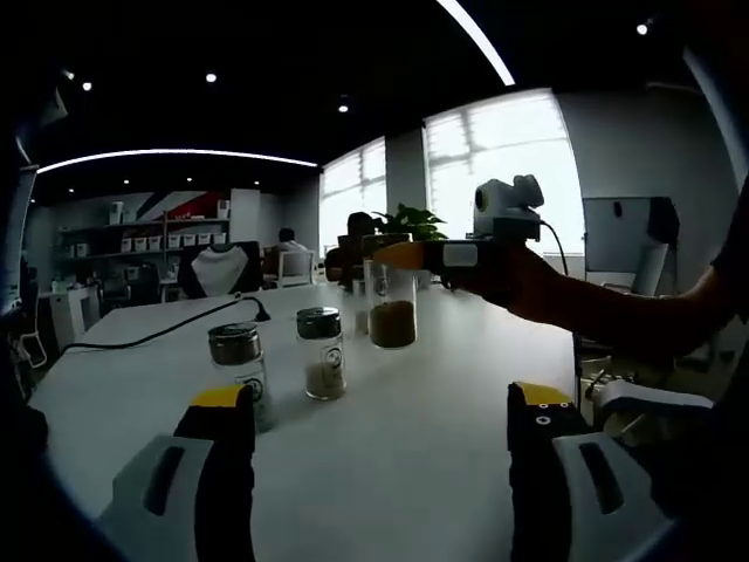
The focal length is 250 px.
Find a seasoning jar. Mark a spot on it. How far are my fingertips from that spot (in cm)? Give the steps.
Where the fingertips would meet: pixel (377, 375), depth ≈ 12.4 cm
Seasoning jar: pixel (318, 324), depth ≈ 22.0 cm
Forward = object depth − fingertip depth = 22.0 − 12.4 = 9.6 cm
Right of the fingertips ≈ -5.6 cm
Down from the fingertips ≈ -0.9 cm
Distance = √(forward² + right² + down²) = √(9.6² + (-5.6)² + (-0.9)²) = 11.2 cm
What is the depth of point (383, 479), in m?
0.12
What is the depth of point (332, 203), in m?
4.08
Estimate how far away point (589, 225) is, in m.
1.39
